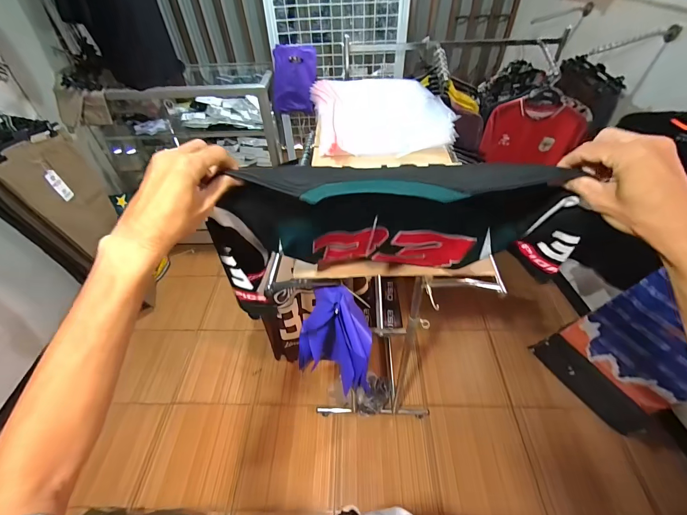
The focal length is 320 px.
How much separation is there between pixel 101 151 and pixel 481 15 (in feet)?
8.394

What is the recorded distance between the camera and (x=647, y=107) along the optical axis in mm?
1488

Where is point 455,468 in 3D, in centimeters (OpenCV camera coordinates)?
(44.9, 84.9, 129.8)

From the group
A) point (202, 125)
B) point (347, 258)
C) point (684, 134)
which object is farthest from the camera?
point (202, 125)

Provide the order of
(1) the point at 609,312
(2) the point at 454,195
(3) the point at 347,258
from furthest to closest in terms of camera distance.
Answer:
(1) the point at 609,312 > (3) the point at 347,258 > (2) the point at 454,195

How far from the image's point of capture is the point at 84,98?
1.441 meters

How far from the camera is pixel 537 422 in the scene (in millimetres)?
1393

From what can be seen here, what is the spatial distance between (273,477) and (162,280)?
1322 mm

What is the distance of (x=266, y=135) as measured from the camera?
62.11 inches

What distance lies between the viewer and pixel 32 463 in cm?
27.0

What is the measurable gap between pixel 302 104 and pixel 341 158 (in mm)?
792

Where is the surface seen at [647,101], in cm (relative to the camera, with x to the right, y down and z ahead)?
(139.4, -71.8, 148.4)

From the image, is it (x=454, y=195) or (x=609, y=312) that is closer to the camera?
(x=454, y=195)

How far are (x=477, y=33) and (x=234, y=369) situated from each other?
272.5 centimetres

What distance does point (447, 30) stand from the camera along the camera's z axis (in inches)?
89.28

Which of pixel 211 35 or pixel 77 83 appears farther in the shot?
pixel 211 35

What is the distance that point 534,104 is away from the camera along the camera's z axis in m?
1.381

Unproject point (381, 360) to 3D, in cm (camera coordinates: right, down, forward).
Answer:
(18.7, 51.0, 159.9)

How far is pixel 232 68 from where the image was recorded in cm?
241.8

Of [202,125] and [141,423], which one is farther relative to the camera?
[202,125]

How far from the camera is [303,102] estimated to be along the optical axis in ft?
5.237

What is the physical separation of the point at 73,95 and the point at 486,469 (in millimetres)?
2366

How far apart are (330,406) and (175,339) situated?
0.918 m
